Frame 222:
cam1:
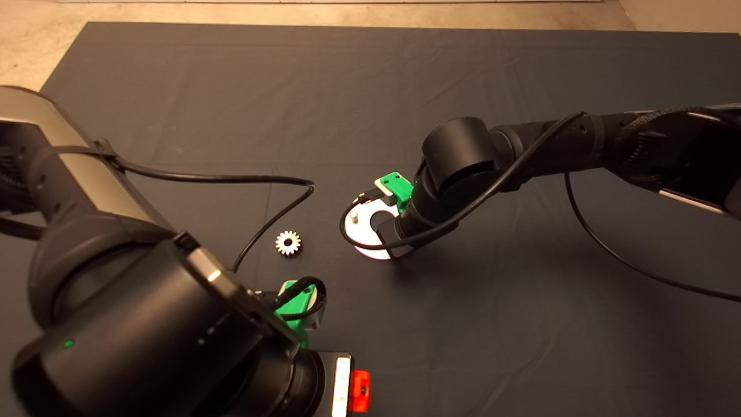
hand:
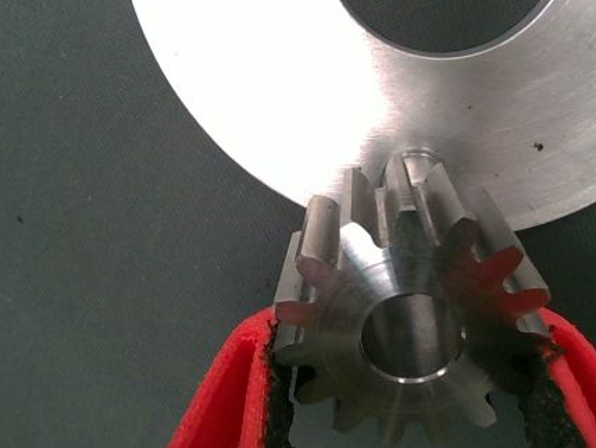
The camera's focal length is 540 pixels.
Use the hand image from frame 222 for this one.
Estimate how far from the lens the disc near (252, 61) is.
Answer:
12.4 cm
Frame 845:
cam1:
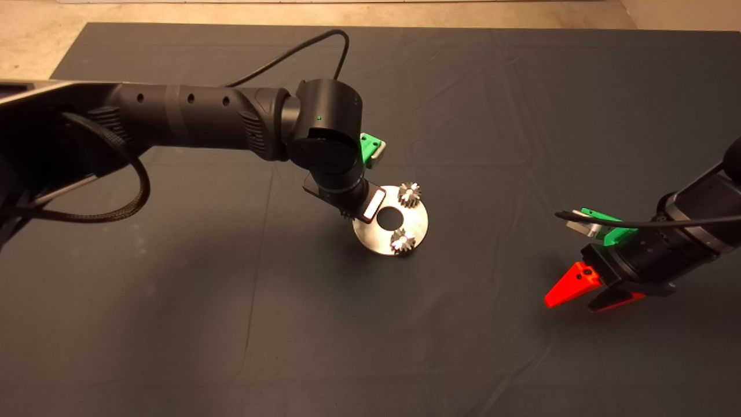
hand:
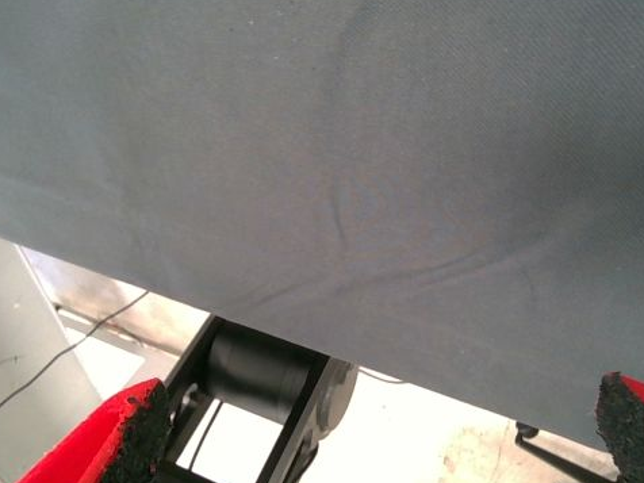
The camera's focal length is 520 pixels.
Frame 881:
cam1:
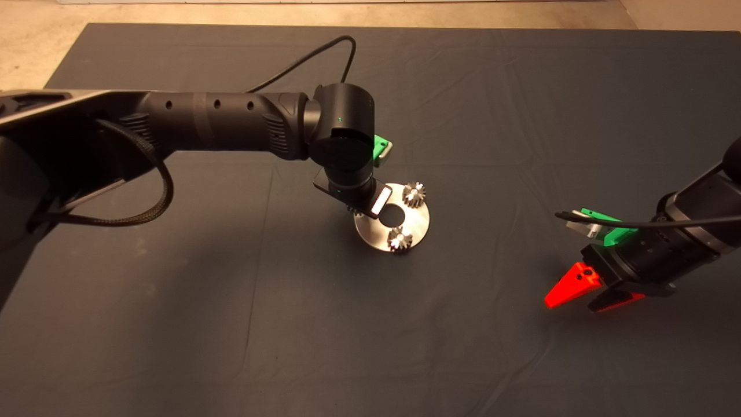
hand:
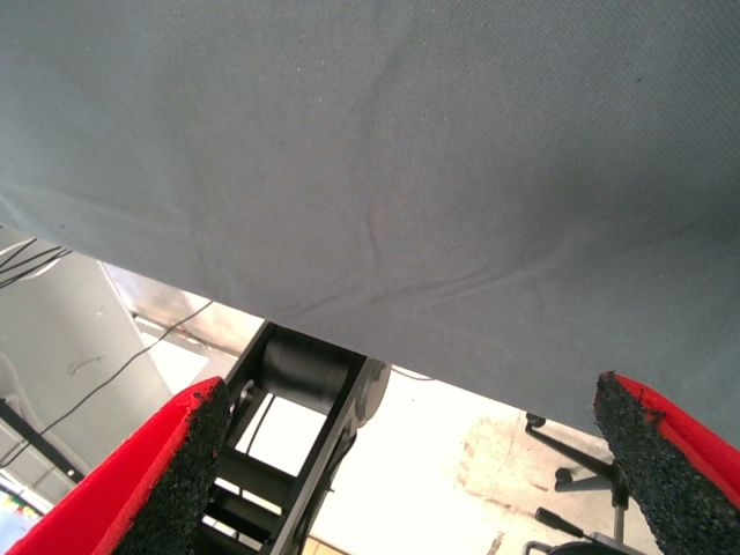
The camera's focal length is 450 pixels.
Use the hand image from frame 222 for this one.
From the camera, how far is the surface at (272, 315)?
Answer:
8.6 cm
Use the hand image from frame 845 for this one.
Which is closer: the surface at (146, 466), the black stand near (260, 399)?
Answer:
the surface at (146, 466)
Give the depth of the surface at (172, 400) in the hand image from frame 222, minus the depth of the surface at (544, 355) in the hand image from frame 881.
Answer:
-4.6 cm
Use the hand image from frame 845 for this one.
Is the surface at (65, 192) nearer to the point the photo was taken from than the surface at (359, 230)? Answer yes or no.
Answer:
no
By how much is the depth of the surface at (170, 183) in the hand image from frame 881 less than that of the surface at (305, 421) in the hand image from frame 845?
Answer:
29.3 cm
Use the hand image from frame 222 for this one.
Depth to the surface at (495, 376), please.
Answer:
7.9 cm
